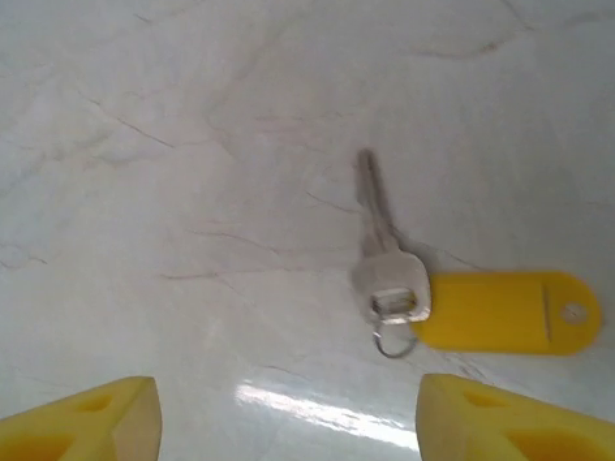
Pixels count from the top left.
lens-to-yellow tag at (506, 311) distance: 141 mm.
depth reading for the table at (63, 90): 212 mm.
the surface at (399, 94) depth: 152 mm.
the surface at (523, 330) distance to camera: 140 mm.
